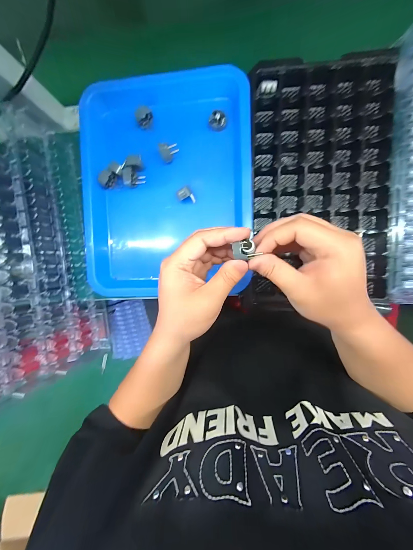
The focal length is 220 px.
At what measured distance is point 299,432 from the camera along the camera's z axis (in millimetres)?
234

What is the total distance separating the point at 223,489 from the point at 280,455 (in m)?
0.072

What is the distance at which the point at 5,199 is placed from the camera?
267mm

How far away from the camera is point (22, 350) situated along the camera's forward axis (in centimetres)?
27.1

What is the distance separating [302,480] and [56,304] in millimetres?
358

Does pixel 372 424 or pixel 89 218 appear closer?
pixel 372 424

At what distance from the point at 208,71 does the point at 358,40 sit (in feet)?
1.586

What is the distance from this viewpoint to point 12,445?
4.652 feet

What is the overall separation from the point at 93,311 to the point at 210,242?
26.4 cm

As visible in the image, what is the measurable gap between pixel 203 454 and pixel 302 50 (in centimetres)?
91.4

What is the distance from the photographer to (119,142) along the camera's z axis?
1.166ft

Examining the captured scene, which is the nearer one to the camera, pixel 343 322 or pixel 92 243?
pixel 343 322

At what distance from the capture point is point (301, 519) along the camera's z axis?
169 millimetres

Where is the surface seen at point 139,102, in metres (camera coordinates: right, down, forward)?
(-0.106, -0.273, 0.344)

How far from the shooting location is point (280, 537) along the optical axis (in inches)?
6.25

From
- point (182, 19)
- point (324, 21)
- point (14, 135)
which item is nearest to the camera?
point (14, 135)

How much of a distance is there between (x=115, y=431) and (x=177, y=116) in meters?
0.468

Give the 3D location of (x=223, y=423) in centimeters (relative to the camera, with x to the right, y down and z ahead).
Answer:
(2.0, 16.5, 24.3)

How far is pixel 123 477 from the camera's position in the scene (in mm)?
212

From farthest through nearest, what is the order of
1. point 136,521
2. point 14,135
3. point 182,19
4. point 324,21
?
point 182,19, point 324,21, point 14,135, point 136,521

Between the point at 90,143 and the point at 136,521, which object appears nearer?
the point at 136,521

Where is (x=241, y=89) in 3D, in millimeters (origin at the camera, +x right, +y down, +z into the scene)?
(51, -269, 314)

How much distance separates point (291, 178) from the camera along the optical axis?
0.339 metres
